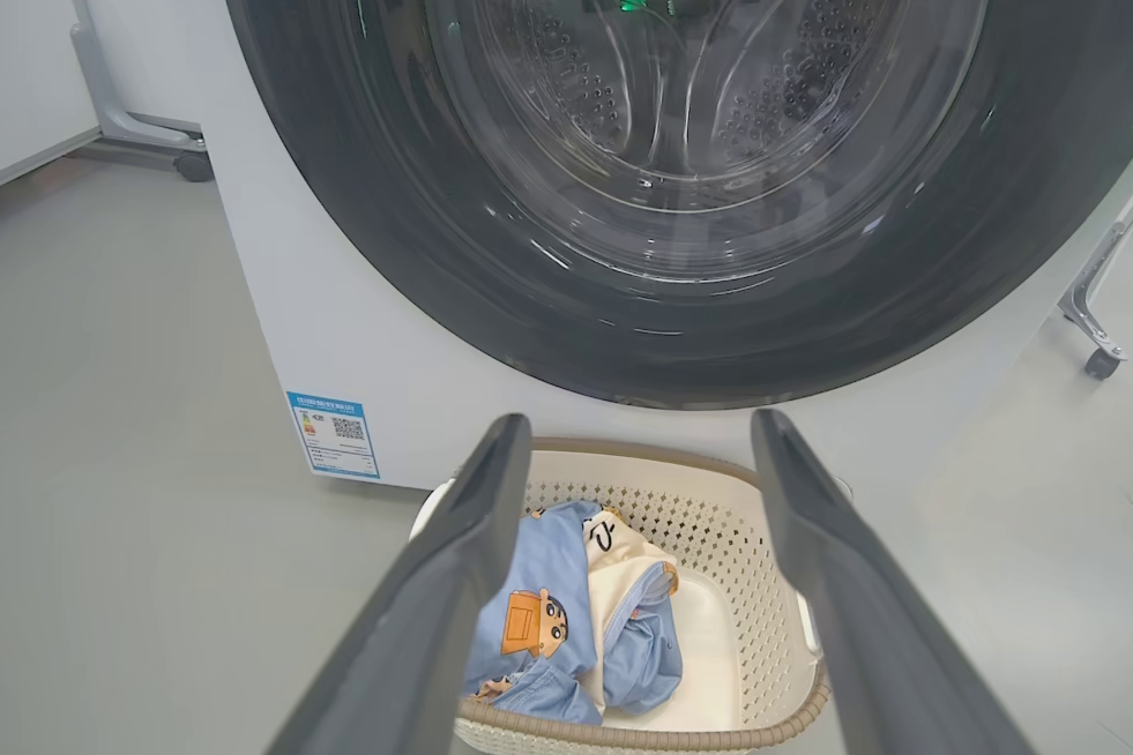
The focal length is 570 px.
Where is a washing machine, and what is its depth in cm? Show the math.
Pixel: (668, 176)
Opposite edges: (228, 216), (1115, 216)
Size in the image = 1115 - 228 = 887 px
True size: about 58.8 cm
Distance = focal length * true size / size in the image = 570 * 58.8 / 887 = 37.8 cm
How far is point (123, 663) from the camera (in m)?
0.426
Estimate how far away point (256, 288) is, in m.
0.418
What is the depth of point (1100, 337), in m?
1.019
